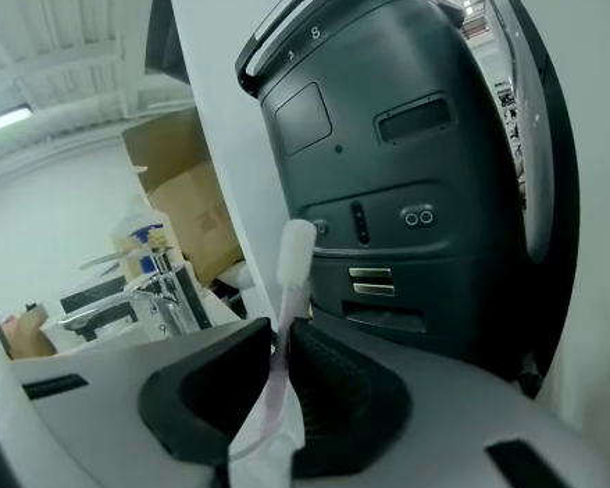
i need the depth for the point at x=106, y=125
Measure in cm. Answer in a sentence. The distance from the camera to the point at x=106, y=125 is 187.0 centimetres.
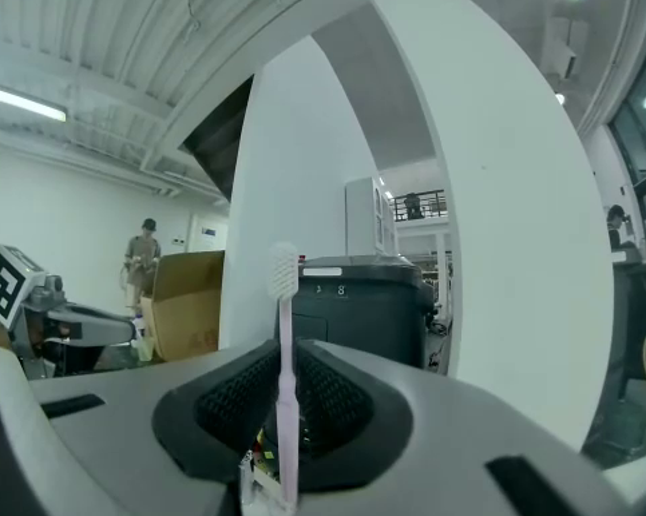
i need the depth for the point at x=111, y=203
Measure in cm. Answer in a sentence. The distance from the camera to the point at x=111, y=203 is 194.2 centimetres.
